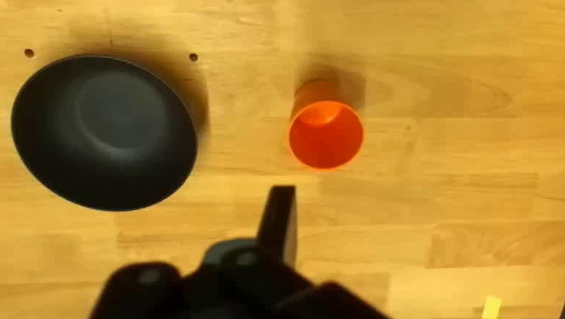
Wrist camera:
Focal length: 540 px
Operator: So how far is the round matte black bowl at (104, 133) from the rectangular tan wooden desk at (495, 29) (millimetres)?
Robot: 443
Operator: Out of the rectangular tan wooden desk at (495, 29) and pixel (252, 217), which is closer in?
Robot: rectangular tan wooden desk at (495, 29)
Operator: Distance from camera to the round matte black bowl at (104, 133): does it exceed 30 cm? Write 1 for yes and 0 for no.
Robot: 1
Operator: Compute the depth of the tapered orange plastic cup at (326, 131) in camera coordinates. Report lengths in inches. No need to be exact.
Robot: 23
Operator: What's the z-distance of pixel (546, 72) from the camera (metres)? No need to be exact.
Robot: 0.59
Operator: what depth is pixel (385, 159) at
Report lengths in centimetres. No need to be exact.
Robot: 64
